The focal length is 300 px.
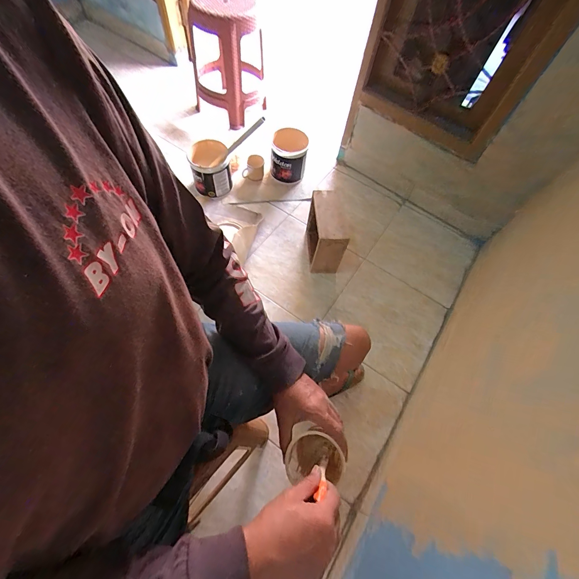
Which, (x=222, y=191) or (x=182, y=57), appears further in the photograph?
(x=182, y=57)

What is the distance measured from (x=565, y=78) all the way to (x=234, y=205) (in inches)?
45.03

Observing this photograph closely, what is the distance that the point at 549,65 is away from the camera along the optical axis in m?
0.797

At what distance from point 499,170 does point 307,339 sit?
44.27 inches

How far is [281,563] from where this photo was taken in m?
0.307

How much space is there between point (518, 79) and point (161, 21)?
1807mm

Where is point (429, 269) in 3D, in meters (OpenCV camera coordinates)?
(0.594, -0.084, 1.289)

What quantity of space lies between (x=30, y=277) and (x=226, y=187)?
131.8cm

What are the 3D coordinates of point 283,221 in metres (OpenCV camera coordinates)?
(-0.027, -0.308, 1.368)

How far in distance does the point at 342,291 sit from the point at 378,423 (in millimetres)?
488

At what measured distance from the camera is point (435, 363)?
3.654 feet

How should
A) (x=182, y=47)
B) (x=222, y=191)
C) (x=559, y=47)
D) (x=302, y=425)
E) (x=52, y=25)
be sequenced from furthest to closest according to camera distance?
(x=182, y=47) > (x=222, y=191) > (x=559, y=47) > (x=302, y=425) > (x=52, y=25)

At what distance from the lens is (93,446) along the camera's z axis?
8.92 inches

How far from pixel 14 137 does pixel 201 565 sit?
379mm

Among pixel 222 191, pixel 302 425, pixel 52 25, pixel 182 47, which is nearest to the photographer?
pixel 52 25

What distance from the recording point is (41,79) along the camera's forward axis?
190mm

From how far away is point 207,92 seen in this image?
1.559 m

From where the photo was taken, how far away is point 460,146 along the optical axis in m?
1.163

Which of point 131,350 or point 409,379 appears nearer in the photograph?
point 131,350

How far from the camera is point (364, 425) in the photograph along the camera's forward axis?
39.08 inches

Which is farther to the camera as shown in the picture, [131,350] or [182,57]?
[182,57]

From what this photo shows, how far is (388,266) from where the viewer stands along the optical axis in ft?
4.175

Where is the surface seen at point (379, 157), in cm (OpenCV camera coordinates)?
(40.9, -59.8, 137.2)
